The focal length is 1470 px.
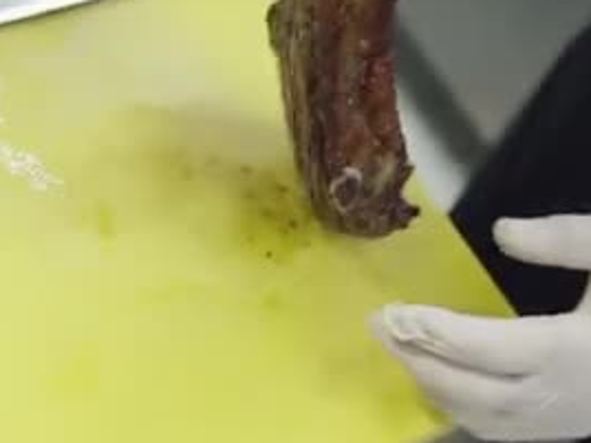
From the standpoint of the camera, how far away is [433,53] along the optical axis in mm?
1211

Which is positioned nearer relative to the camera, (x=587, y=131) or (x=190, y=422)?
(x=190, y=422)

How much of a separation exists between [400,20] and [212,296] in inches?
19.7

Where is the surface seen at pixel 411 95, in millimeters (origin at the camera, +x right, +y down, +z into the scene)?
(94, -102, 1193)

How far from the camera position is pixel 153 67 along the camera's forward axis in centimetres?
90

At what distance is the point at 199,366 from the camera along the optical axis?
0.78 metres

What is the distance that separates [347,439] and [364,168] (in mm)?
147

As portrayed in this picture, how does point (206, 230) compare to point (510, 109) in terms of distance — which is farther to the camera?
point (510, 109)

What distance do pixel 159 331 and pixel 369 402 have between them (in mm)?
119

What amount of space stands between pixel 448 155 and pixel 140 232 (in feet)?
1.35

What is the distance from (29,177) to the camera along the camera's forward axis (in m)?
0.84

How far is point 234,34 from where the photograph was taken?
3.05ft

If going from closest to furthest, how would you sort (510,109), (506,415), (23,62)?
(506,415), (23,62), (510,109)

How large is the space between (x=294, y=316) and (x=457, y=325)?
114 millimetres

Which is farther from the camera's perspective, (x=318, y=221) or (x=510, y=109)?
(x=510, y=109)

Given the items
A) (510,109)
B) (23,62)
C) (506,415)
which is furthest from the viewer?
(510,109)

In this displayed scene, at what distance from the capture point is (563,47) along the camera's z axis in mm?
1115

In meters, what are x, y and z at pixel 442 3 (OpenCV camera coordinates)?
(0.12, -0.18, 1.20)

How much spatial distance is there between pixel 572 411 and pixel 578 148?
295mm

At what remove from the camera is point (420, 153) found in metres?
1.14

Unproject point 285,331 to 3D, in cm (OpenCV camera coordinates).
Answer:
(-1, 6, 80)

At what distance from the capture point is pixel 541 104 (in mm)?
1066

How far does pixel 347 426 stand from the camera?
77 cm
